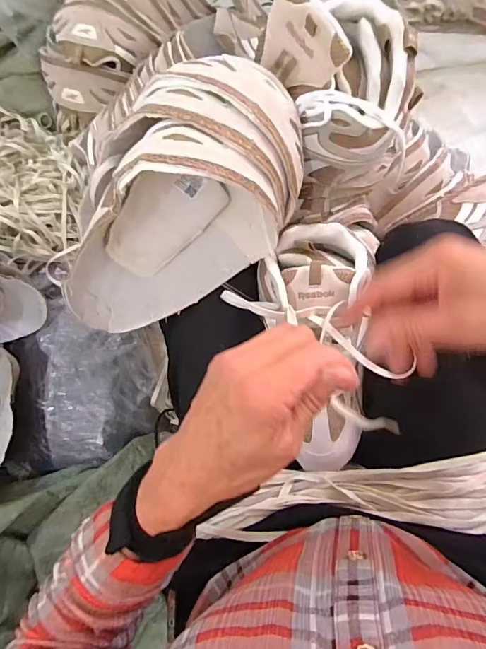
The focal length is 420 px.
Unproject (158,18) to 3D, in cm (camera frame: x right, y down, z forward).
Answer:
(-15.1, -54.6, 75.4)

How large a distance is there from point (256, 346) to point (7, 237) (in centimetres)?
67.3

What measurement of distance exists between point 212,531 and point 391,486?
17.9 cm

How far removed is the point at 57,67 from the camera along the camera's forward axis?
756 mm

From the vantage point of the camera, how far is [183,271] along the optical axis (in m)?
0.434

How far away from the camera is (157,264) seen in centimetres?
43.3

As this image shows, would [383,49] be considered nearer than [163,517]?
No

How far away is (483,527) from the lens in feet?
1.241

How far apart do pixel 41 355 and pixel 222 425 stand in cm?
59.0

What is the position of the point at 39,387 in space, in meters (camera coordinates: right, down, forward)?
(-0.341, 0.106, 0.707)

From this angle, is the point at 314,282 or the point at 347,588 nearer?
the point at 347,588

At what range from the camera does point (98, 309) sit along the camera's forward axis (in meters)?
0.447

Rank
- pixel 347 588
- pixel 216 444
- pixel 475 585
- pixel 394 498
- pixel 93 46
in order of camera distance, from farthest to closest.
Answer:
pixel 93 46 > pixel 394 498 > pixel 475 585 > pixel 347 588 > pixel 216 444

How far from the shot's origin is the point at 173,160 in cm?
31.5

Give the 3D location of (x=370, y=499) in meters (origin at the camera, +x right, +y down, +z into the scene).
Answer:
(0.121, 0.166, 0.401)

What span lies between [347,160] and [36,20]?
0.742 m

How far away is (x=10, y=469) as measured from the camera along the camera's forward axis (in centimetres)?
74.2

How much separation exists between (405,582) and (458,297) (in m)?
0.169

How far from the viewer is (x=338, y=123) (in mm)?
384

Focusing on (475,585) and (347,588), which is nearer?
(347,588)

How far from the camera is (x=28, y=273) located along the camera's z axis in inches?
29.90

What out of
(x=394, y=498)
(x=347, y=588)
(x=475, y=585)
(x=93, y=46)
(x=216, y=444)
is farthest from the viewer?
(x=93, y=46)

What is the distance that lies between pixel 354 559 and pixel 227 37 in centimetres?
86.1
